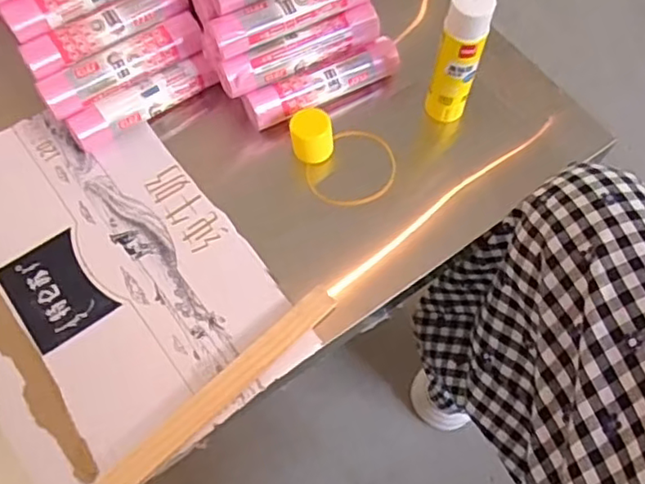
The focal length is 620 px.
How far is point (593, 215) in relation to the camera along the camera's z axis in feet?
1.245

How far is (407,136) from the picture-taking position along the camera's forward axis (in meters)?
0.491

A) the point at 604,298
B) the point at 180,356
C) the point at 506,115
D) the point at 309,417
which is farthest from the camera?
the point at 309,417

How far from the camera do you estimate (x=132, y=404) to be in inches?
14.83

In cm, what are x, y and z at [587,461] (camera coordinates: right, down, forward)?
(14.5, 12.0, 33.7)

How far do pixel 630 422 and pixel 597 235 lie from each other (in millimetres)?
108

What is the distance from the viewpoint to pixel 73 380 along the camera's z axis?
0.384m

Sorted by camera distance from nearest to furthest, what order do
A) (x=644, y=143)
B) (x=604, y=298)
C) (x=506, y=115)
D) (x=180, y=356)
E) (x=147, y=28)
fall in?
(x=604, y=298)
(x=180, y=356)
(x=147, y=28)
(x=506, y=115)
(x=644, y=143)

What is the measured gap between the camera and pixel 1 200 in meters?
0.438

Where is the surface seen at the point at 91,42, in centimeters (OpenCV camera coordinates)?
(-16.2, -14.0, 43.3)

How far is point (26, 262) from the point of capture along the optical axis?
41.9 centimetres

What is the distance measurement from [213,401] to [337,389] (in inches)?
19.17

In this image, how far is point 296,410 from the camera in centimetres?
83.8

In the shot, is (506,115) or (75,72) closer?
(75,72)

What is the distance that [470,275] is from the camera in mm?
501

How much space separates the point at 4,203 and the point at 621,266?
1.342 ft

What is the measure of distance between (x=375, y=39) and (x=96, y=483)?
0.360 m

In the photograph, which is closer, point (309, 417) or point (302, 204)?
point (302, 204)

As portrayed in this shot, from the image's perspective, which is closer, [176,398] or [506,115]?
[176,398]

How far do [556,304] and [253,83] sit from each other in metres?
0.253

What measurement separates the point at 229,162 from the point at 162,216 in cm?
7.4

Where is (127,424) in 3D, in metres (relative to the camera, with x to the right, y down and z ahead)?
(-0.117, 0.110, 0.370)

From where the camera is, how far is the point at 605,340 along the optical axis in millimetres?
350
